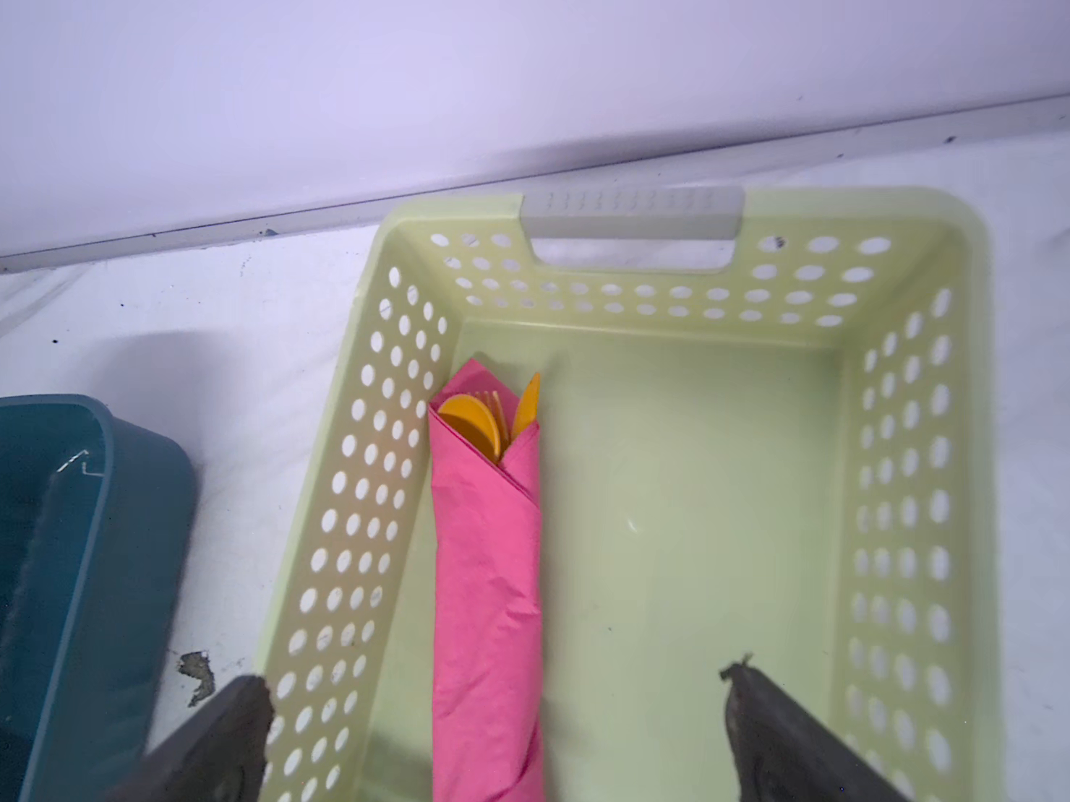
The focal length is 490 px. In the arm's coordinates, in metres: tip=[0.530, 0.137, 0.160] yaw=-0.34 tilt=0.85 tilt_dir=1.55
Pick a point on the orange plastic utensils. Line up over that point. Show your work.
Orange plastic utensils: at (473, 423)
Going straight down, the gripper lands at: (591, 637)
Offset right in the image ≈ -0.046 m
Offset up in the image ≈ 0.091 m
Image right, in the arm's axes = (cos(yaw), sin(yaw)) = (cos(-0.34), sin(-0.34)) = (0.943, -0.333)
Image up, in the arm's axes = (-sin(yaw), cos(yaw)) = (0.333, 0.943)
Move = offset right * image right + offset up * image up = -0.046 * (0.943, -0.333) + 0.091 * (0.333, 0.943) = (-0.013, 0.101) m
New position = tip + move = (0.530, 0.137) + (-0.013, 0.101) = (0.517, 0.238) m
Distance to move = sqrt((-0.013)^2 + 0.101^2) = 0.102 m
Lined up before the move (within 0.02 m)? 0.102 >= 0.02, so no
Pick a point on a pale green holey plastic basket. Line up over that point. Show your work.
Pale green holey plastic basket: at (909, 524)
Going straight down, the gripper lands at: (591, 637)
Offset right in the image ≈ 0.108 m
Offset up in the image ≈ 0.035 m
Image right, in the arm's axes = (cos(yaw), sin(yaw)) = (cos(-0.34), sin(-0.34)) = (0.943, -0.333)
Image up, in the arm's axes = (-sin(yaw), cos(yaw)) = (0.333, 0.943)
Move = offset right * image right + offset up * image up = 0.108 * (0.943, -0.333) + 0.035 * (0.333, 0.943) = (0.113, -0.003) m
New position = tip + move = (0.530, 0.137) + (0.113, -0.003) = (0.643, 0.134) m
Distance to move = sqrt(0.113^2 + (-0.003)^2) = 0.113 m
Lined up before the move (within 0.02 m)? 0.113 >= 0.02, so no
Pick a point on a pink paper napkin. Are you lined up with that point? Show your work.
Pink paper napkin: at (488, 613)
Going straight down, the gripper lands at: (591, 637)
Offset right in the image ≈ -0.040 m
Offset up in the image ≈ 0.010 m
Image right, in the arm's axes = (cos(yaw), sin(yaw)) = (cos(-0.34), sin(-0.34)) = (0.943, -0.333)
Image up, in the arm's axes = (-sin(yaw), cos(yaw)) = (0.333, 0.943)
Move = offset right * image right + offset up * image up = -0.040 * (0.943, -0.333) + 0.010 * (0.333, 0.943) = (-0.034, 0.023) m
New position = tip + move = (0.530, 0.137) + (-0.034, 0.023) = (0.496, 0.160) m
Distance to move = sqrt((-0.034)^2 + 0.023^2) = 0.041 m
Lined up (within 0.02 m)? 0.041 >= 0.02, so no
